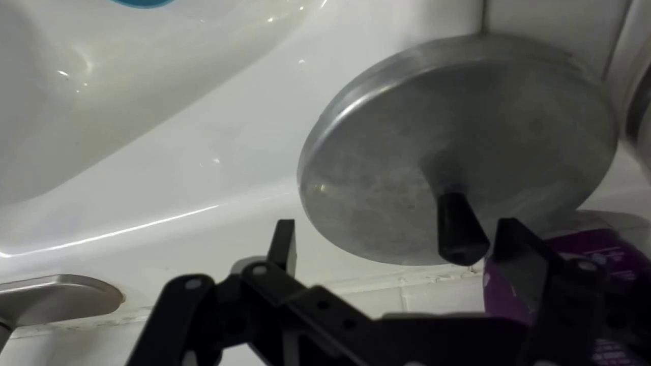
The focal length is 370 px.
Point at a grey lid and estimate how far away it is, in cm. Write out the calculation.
Location: (447, 138)
Endpoints: (299, 196), (607, 98)
Span in the image = sqrt((607 - 299)**2 + (196 - 98)**2) = 323 px
Physical span ~ 14.0 cm
Depth = focal length * physical span / span in the image = 370 * 14.0 / 323 = 16.0 cm
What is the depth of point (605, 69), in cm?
16.4
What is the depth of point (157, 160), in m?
0.29
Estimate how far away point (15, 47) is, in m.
0.34
